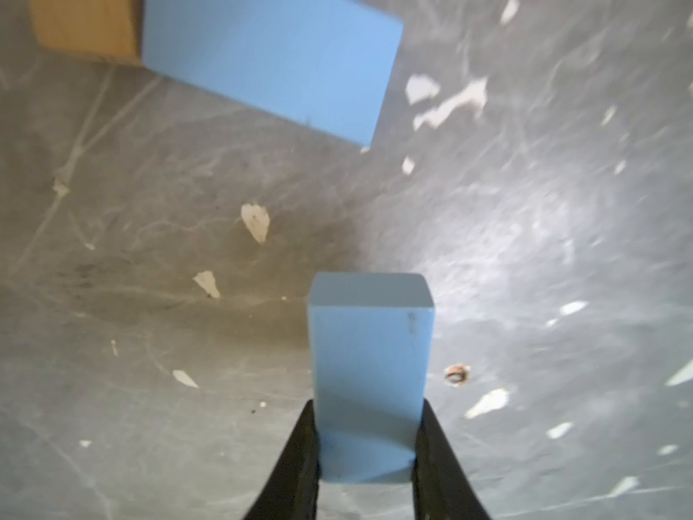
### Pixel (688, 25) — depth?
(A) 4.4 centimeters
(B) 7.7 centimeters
B

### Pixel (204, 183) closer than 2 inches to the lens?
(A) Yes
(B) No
B

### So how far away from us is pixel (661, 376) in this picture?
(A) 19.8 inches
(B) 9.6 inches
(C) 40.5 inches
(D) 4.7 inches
D

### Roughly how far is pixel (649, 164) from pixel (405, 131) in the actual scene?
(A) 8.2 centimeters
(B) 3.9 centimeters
A

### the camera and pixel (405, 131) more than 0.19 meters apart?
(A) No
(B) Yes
A

